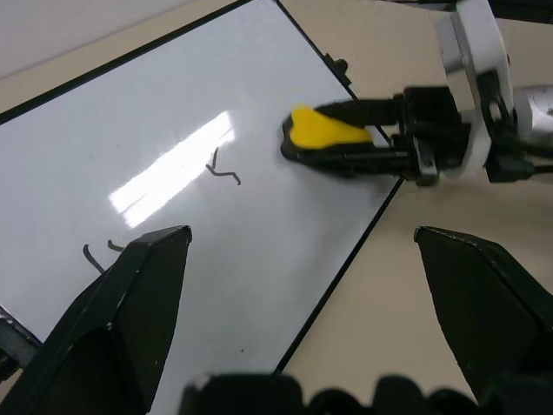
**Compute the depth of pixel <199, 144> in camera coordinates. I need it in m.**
0.220 m

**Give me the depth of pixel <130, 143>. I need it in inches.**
7.9 in

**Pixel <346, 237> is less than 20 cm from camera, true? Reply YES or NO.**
NO

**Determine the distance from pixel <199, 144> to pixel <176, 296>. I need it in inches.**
5.8 in

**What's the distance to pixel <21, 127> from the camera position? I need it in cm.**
17.7 cm

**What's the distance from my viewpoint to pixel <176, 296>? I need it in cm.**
9.0 cm

